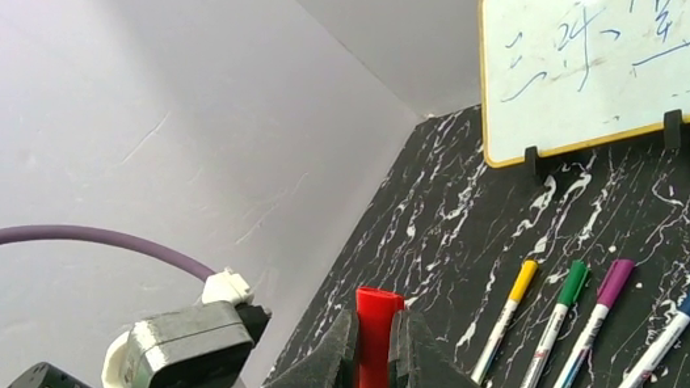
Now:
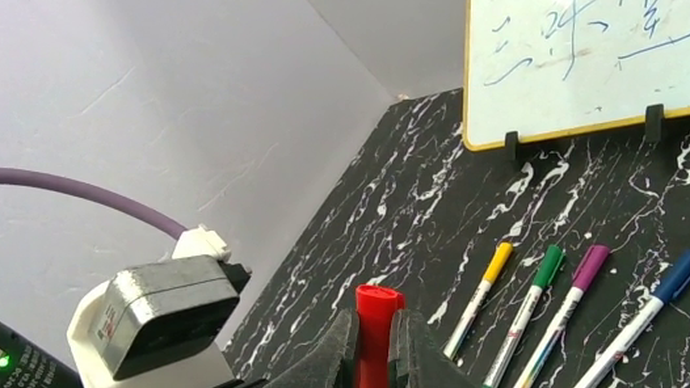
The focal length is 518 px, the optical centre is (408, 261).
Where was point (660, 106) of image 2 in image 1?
[678, 112]
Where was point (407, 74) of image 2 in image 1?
[430, 93]
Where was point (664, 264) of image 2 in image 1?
out of view
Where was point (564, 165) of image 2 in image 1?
[587, 177]
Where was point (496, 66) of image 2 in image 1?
[512, 81]
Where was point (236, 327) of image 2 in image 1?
[278, 353]
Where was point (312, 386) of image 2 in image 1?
on the gripper
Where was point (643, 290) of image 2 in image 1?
[670, 304]
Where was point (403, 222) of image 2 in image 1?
[431, 242]
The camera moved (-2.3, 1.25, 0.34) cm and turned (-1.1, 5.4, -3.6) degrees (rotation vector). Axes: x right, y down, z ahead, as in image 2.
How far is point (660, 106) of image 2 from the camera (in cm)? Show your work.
In image 1: (678, 112)
Lens distortion: small
Without the rotation = (678, 112) rotated by (1.1, -5.4, 3.6) degrees = (629, 123)
Disparity in x = 629 − 660 = -31 px
Pixels from centre = 629 − 408 = 221 px
Depth = (focal length × move right − pixels from centre × move ahead) ÷ disparity = (518 × (-2.3) − 221 × 0.34) ÷ (-31) = (-1191.4 − 75.14) ÷ (-31) = -1266.54 ÷ (-31) = 40.9 cm
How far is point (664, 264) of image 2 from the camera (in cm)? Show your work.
In image 1: out of view, so can't triangulate
Estimated depth ≈ 37.1 cm
